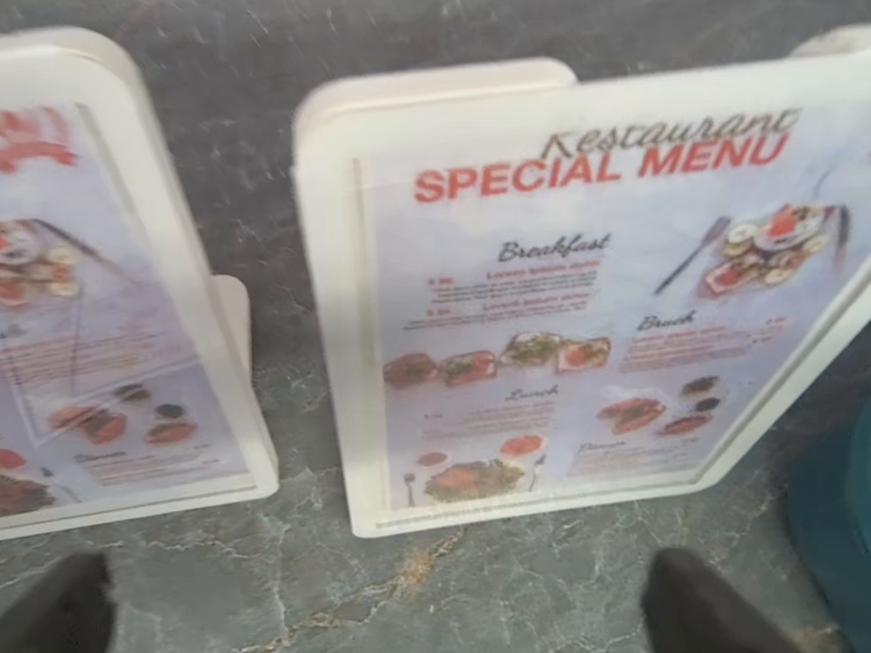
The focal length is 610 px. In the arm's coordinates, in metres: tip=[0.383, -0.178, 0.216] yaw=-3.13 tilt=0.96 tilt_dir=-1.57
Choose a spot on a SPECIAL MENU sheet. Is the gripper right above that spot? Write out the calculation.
SPECIAL MENU sheet: at (611, 271)
Where the gripper would land: (357, 589)
Gap right in the picture: about 0.066 m
Gap up in the picture: about 0.068 m
Picture right, in the arm's axes = (cos(yaw), sin(yaw)) = (cos(-3.13), sin(-3.13)) = (-1.000, -0.012)
Picture up, in the arm's axes = (-sin(yaw), cos(yaw)) = (0.012, -1.000)
Move = gap right * picture right + gap up * picture up = 0.066 * (-1.000, -0.012) + 0.068 * (0.012, -1.000) = (-0.065, -0.069) m
Target = tip + move = (0.383, -0.178) + (-0.065, -0.069) = (0.318, -0.247) m
Distance to move = sqrt((-0.065)^2 + (-0.069)^2) = 0.095 m
Lined up (within 0.02 m)? 0.095 >= 0.02, so no
